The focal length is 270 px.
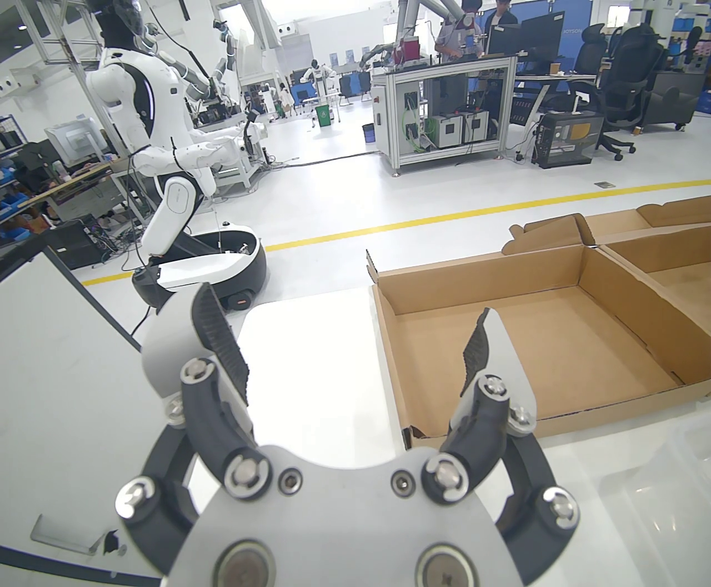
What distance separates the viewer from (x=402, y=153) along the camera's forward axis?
9.422 feet

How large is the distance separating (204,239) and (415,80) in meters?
2.386

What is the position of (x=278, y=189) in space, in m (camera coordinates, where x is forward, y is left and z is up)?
(3.210, 0.812, 1.311)

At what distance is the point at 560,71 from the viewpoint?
7.962 ft

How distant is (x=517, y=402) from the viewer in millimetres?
80

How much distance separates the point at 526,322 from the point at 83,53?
5.514 m

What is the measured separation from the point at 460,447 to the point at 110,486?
0.597 m

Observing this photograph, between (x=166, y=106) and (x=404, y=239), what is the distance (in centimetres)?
151.8

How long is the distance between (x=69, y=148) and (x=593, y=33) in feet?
22.821

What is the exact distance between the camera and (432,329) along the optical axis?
38.3cm

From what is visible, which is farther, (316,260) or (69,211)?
(69,211)

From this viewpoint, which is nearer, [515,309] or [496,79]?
[515,309]

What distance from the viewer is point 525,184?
226.6cm

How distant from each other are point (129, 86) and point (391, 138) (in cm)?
234.2

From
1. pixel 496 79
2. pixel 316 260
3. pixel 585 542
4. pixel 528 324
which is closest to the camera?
pixel 585 542

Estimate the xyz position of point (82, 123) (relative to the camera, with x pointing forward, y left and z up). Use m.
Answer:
(3.291, 3.590, 2.384)

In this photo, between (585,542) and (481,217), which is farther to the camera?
(481,217)

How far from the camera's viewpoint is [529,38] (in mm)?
2223

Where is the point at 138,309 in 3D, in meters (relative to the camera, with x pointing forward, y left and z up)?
(1.868, 1.499, -0.091)

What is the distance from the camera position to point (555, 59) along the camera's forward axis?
2188 millimetres

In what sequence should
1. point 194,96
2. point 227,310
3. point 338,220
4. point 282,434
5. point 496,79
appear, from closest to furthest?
point 282,434
point 227,310
point 338,220
point 496,79
point 194,96

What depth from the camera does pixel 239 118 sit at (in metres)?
3.553

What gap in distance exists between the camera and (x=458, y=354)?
0.343 m
